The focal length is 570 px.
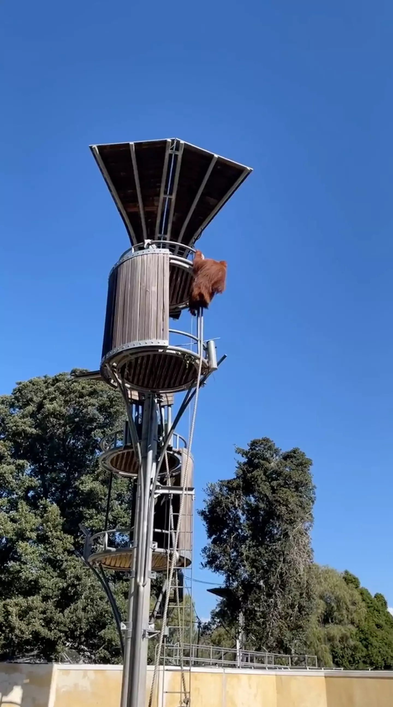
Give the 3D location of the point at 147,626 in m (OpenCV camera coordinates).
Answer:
(-0.90, 5.03, 10.53)

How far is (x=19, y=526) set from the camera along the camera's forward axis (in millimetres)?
21797

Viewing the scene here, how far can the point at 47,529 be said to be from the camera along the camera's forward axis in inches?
872

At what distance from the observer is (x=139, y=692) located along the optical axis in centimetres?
987

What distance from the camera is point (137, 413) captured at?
1391 centimetres

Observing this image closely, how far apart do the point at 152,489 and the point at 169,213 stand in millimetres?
6509

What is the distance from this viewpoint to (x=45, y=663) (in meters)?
16.1

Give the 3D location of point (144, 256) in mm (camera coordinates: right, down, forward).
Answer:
(-1101, -2044, 12023)

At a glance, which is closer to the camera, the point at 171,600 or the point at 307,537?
the point at 171,600

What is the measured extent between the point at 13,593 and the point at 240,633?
10.6 m

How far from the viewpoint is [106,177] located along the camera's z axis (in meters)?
13.3

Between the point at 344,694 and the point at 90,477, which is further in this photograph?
the point at 90,477

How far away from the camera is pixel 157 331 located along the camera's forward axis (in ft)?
36.4

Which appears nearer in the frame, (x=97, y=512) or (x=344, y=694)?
(x=344, y=694)

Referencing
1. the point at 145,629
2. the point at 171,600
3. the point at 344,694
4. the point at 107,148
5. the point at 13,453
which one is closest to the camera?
the point at 145,629

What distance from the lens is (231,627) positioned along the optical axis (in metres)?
26.5

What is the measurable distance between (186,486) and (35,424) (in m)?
13.5

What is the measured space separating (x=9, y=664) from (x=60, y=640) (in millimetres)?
5304

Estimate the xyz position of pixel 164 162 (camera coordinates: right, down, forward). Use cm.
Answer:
(-73, -434, 1295)

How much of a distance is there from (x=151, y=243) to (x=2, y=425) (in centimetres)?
1565

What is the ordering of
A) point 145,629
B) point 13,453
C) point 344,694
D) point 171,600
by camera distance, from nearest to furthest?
point 145,629 → point 344,694 → point 171,600 → point 13,453

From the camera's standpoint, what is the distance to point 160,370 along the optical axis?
1238 centimetres

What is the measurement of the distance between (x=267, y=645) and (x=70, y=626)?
29.0ft
